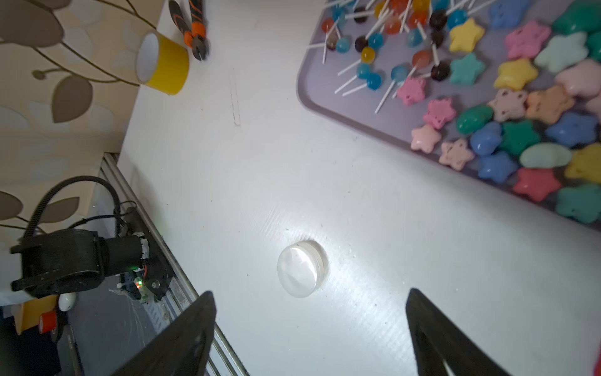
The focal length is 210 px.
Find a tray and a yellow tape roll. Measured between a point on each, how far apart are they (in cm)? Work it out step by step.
Tray: at (391, 124), depth ≈ 20.1 cm
Yellow tape roll: at (161, 60), depth ≈ 35.6 cm
Gap in the image plane ≈ 35.5 cm
Depth gap = 35.6 - 20.1 = 15.5 cm
Distance = √(gap in the image plane² + depth gap²) = √(35.5² + 15.5²) = 38.7 cm
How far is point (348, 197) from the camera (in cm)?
22.4
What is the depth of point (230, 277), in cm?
30.8
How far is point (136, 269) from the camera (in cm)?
40.9
